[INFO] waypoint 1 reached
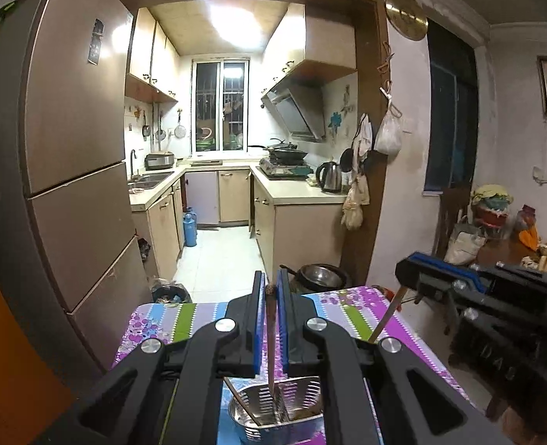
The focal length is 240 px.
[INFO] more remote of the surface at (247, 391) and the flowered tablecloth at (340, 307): flowered tablecloth at (340, 307)
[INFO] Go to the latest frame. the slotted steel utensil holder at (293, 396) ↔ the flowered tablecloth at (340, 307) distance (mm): 379
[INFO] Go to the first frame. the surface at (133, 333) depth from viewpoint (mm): 510
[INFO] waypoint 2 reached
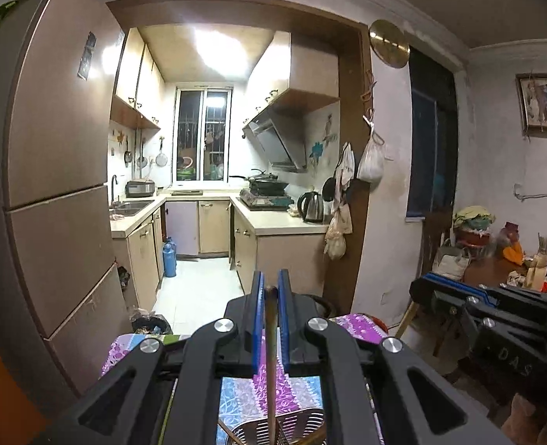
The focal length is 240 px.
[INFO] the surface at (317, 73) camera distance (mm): 1338
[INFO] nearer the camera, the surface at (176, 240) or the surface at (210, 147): surface at (176, 240)
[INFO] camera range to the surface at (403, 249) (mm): 1502
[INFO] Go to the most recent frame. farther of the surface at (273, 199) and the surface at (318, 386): surface at (273, 199)
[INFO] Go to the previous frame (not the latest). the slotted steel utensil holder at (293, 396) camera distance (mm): 319
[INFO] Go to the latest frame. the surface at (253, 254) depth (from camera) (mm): 1587
